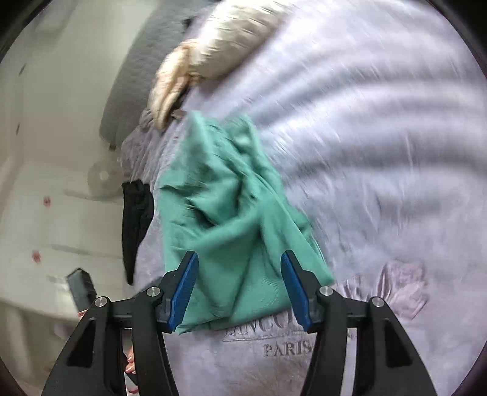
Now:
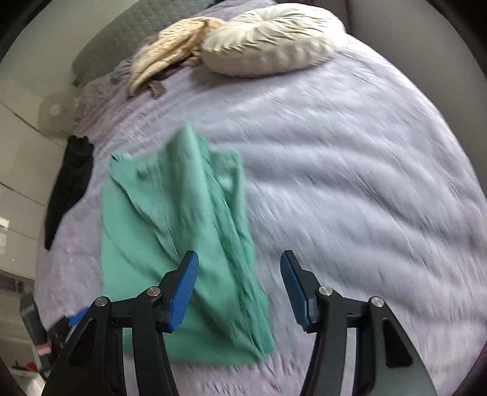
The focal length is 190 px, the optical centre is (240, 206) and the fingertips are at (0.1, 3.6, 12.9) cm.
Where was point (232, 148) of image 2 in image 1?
[240, 115]
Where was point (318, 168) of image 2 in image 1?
[308, 88]
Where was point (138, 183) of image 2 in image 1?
[183, 184]
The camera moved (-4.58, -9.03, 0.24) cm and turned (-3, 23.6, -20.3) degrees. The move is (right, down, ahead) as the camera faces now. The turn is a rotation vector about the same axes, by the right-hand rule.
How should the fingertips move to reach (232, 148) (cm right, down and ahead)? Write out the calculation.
Match in image 1: (240, 115)
Lens distortion: too large to triangulate
Depth ≈ 27.2 cm
Right of the camera ≈ -1.2 cm
Down from the camera ≈ -8.6 cm
Offset = (right, down, depth) − fingertips = (-1.2, -8.6, 27.2) − (0.1, 3.6, 12.9) = (-1.3, -12.2, 14.3) cm
Between the fingers? no
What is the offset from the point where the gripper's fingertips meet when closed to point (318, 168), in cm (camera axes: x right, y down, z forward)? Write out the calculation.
Match in image 1: (308, 88)
Lens distortion: too large to triangulate
Depth ≈ 21.9 cm
Right of the camera ≈ 9.8 cm
Down from the camera ≈ -4.7 cm
Offset = (right, down, depth) − fingertips = (9.8, -4.7, 21.9) − (0.1, 3.6, 12.9) = (9.7, -8.3, 9.0) cm
Between the fingers? no
